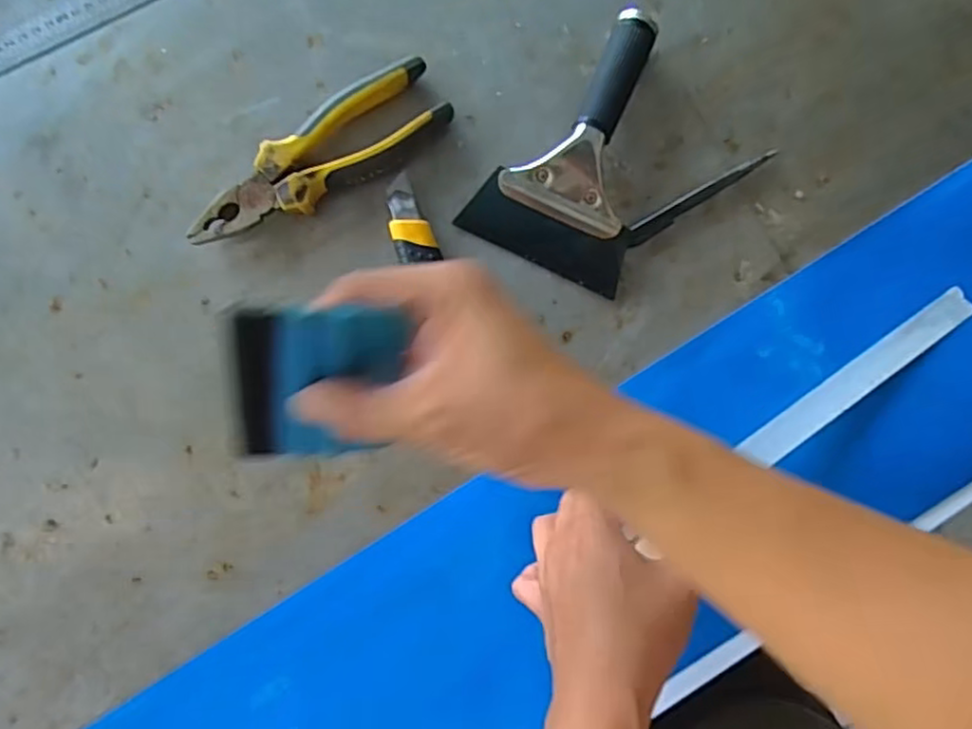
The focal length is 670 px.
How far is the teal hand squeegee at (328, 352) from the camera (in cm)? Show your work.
Edges: (231, 369), (406, 369)
Physical size across the line of sight ~ 7.5 cm
Apparent size = 406 - 231 = 175 px
Distance = focal length * physical size / apparent size = 670 * 7.5 / 175 = 28.7 cm
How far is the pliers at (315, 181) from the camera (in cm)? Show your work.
Edges: (207, 243), (442, 103)
Physical size across the line of sight ~ 18.5 cm
Apparent size = sqrt((442 - 207)**2 + (243 - 103)**2) = 274 px
Distance = focal length * physical size / apparent size = 670 * 18.5 / 274 = 45.2 cm
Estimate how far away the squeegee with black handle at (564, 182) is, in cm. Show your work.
Edges: (644, 12), (526, 260)
Physical size across the line of sight ~ 18.8 cm
Apparent size = sqrt((644 - 526)**2 + (260 - 12)**2) = 275 px
Distance = focal length * physical size / apparent size = 670 * 18.8 / 275 = 45.8 cm
